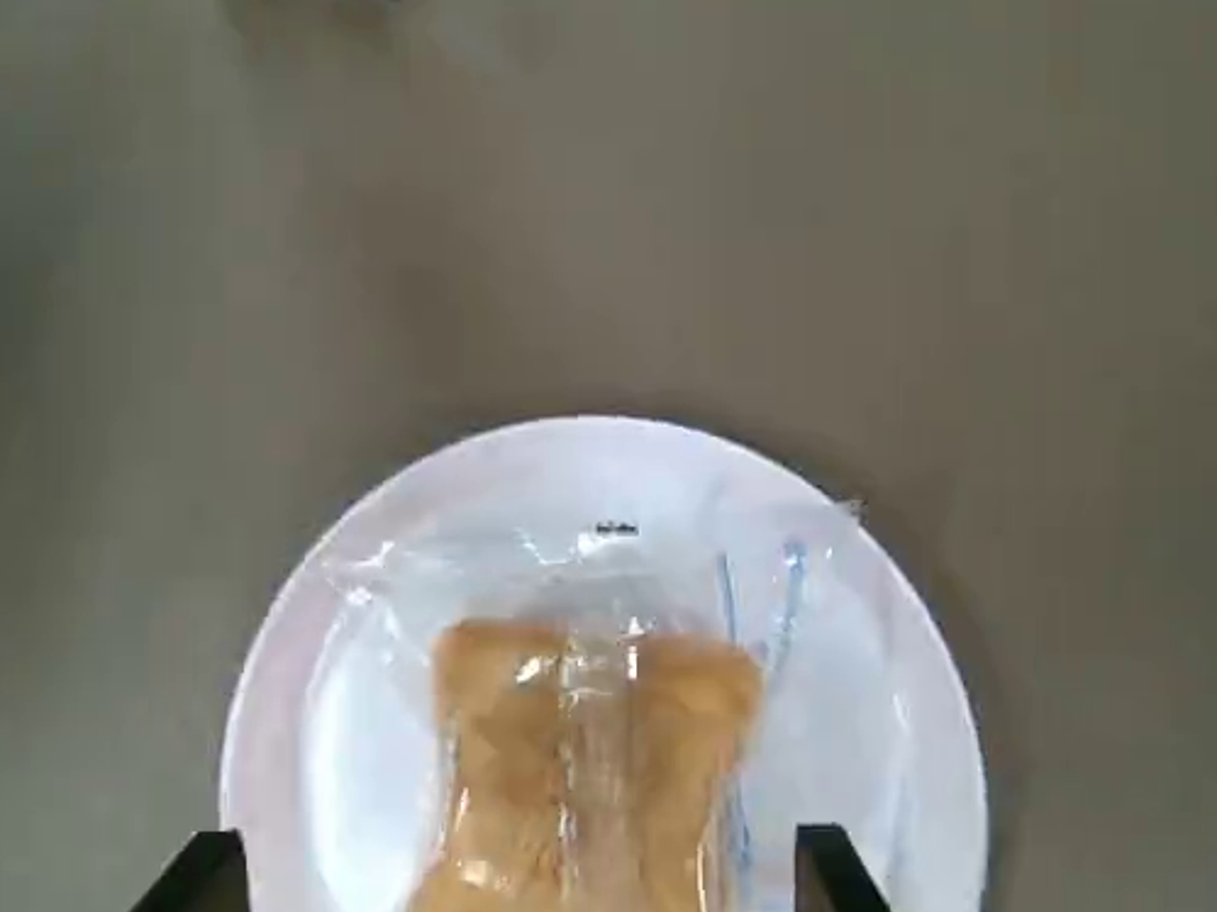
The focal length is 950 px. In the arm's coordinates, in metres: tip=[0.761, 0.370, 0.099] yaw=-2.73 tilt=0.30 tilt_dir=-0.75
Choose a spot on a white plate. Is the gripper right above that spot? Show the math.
White plate: pixel (293, 762)
Going straight down, the gripper lands at: (584, 777)
Error right in the picture ≈ -0.080 m
Error up in the picture ≈ 0.002 m
Picture right, in the arm's axes = (cos(yaw), sin(yaw)) = (cos(-2.73), sin(-2.73)) = (-0.916, -0.400)
Picture up, in the arm's axes = (-sin(yaw), cos(yaw)) = (0.400, -0.916)
Move = error right * picture right + error up * picture up = -0.080 * (-0.916, -0.400) + 0.002 * (0.400, -0.916) = (0.074, 0.030) m
Target = tip + move = (0.761, 0.370) + (0.074, 0.030) = (0.835, 0.400) m
Length of the move = sqrt(0.074^2 + 0.030^2) = 0.080 m
Lined up (within 0.02 m)? 0.080 >= 0.02, so no
